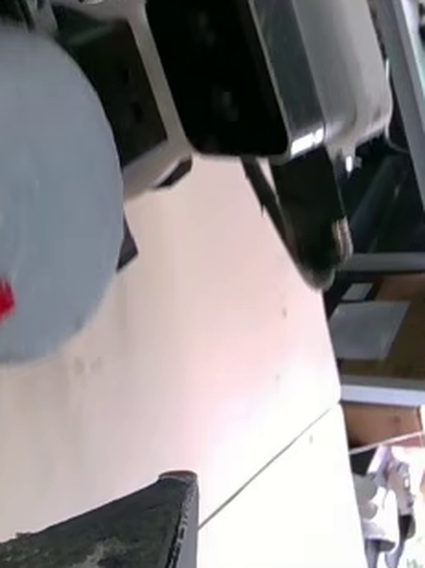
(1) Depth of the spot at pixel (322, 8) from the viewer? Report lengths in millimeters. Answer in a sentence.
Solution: In this image, the depth of the spot at pixel (322, 8) is roughly 149 mm.
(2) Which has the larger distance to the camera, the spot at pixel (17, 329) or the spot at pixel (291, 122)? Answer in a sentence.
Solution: Of the spot at pixel (17, 329) and the spot at pixel (291, 122), the more distant from the viewpoint is the spot at pixel (291, 122).
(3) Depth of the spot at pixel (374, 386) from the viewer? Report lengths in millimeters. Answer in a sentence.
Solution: The camera sees the spot at pixel (374, 386) at a depth of 1483 mm.
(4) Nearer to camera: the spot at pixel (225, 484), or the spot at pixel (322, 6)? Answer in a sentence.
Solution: Of the spot at pixel (225, 484) and the spot at pixel (322, 6), the shallower in depth is the spot at pixel (322, 6).
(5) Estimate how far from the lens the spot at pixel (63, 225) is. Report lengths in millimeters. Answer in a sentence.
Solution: From where the picture was taken, the spot at pixel (63, 225) is about 93 mm away.
